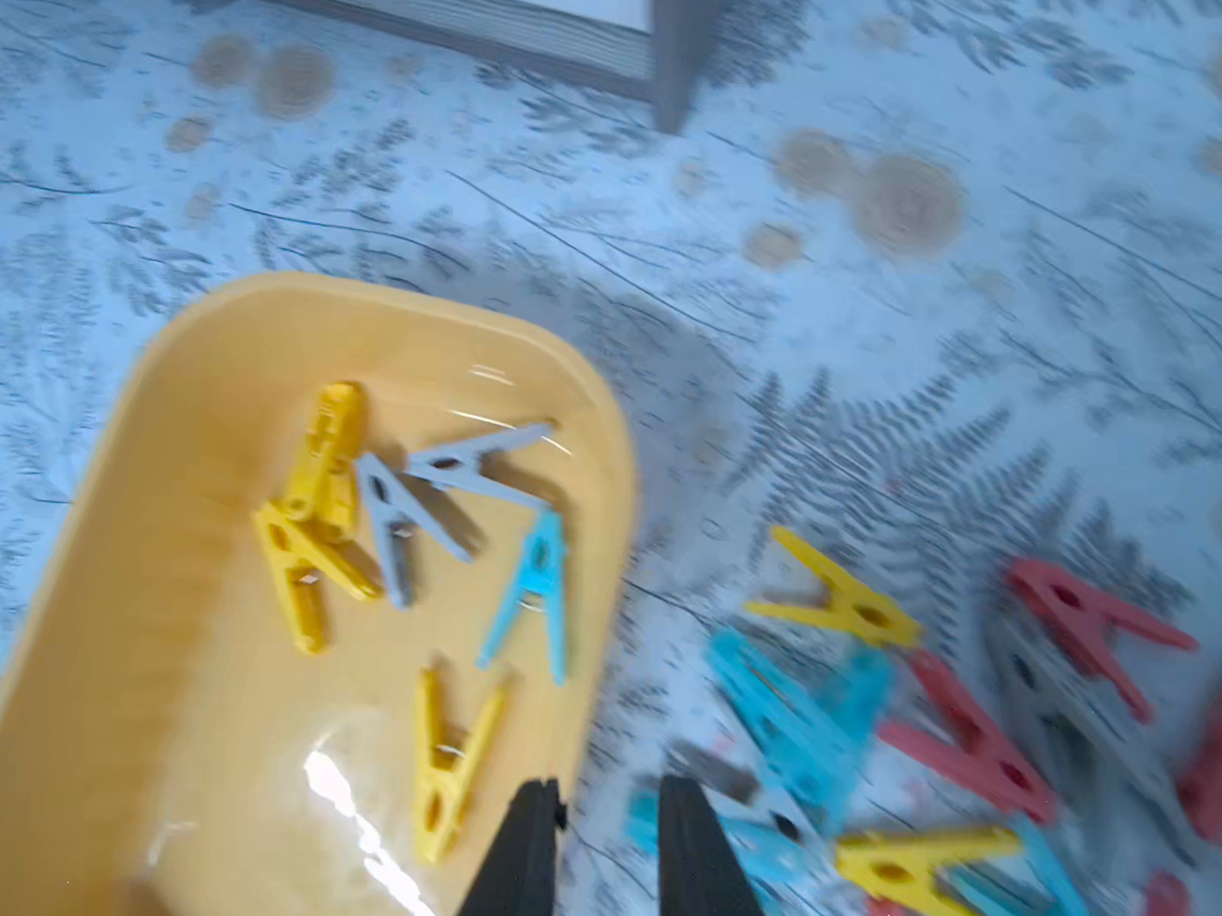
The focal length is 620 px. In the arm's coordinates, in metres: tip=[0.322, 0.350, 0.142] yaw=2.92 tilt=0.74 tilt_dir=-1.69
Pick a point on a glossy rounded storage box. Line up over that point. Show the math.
Glossy rounded storage box: pixel (113, 721)
Where the gripper would land: (643, 721)
Error right in the image ≈ -0.177 m
Error up in the image ≈ -0.001 m
Image right, in the arm's axes = (cos(yaw), sin(yaw)) = (cos(2.92), sin(2.92)) = (-0.976, 0.220)
Image up, in the arm's axes = (-sin(yaw), cos(yaw)) = (-0.220, -0.976)
Move = error right × image right + error up × image up = -0.177 × (-0.976, 0.220) + (-0.001) × (-0.220, -0.976) = (0.173, -0.038) m
Goal = tip + move = (0.322, 0.350) + (0.173, -0.038) = (0.495, 0.312) m
Distance to move = √(0.173² + (-0.038)²) = 0.177 m
Lined up before the move (within 0.02 m)? 0.177 ≥ 0.02, so no
